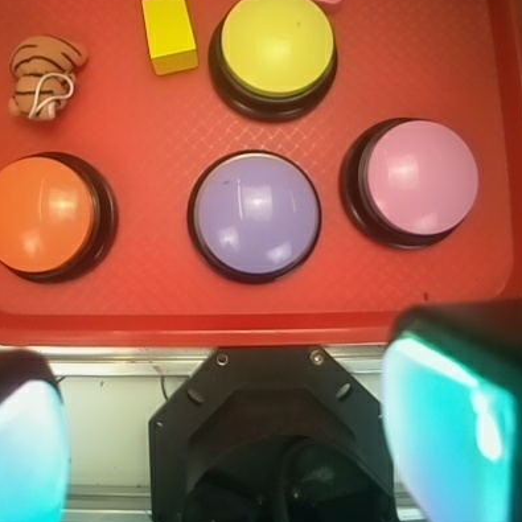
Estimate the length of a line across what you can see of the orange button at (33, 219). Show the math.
Physical size ~ 6.9 cm
Opposite edges: (10, 267), (62, 163)
Apparent size = sqrt((62 - 10)**2 + (267 - 163)**2) = 116 px
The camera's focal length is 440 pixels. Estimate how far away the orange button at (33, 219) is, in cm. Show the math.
Depth = focal length * physical size / apparent size = 440 * 6.9 / 116 = 26.2 cm
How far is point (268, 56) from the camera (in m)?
0.268
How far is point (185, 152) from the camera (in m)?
0.297
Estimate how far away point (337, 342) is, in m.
0.276
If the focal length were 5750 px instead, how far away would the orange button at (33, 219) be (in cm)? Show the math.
Depth = focal length * physical size / apparent size = 5750 * 6.9 / 116 = 342.0 cm
